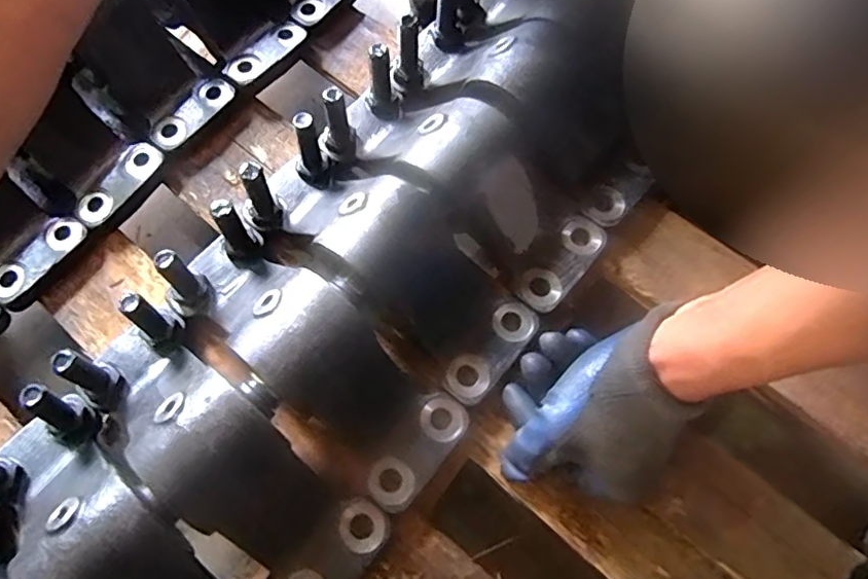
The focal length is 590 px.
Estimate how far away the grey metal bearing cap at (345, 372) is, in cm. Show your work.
Edges: (203, 249), (433, 477)
Real size ≈ 21.1 cm
Size in pixels = √((433 − 203)² + (477 − 249)²) = 324 px
Distance = focal length × real size ÷ size in pixels = 590 × 21.1 ÷ 324 = 38.4 cm
